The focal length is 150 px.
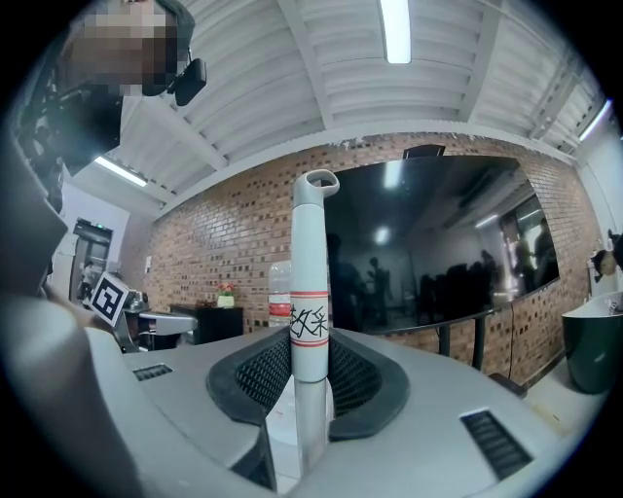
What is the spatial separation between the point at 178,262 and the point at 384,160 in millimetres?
2548

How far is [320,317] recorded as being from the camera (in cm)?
7.5

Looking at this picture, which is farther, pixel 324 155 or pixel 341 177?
pixel 324 155

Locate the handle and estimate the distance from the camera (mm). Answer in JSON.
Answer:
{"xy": [311, 321], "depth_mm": 72}

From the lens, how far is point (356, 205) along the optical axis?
1.927 feet

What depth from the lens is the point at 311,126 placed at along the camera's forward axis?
1.46 m

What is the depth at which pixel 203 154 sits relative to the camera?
1.45m

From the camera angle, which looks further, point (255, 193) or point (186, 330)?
point (255, 193)

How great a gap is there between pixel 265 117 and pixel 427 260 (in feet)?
6.48

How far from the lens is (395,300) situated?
46.2 centimetres

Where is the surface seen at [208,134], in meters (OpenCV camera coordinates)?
(-1.280, -1.434, 1.338)

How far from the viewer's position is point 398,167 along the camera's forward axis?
56.2 centimetres

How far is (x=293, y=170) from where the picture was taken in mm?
1283

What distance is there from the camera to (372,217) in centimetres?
55.5

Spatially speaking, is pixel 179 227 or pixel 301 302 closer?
pixel 301 302

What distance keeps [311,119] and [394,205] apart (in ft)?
5.24

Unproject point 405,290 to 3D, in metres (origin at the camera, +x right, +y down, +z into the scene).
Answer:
(0.336, 0.149, 0.458)

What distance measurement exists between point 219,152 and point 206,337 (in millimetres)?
2186
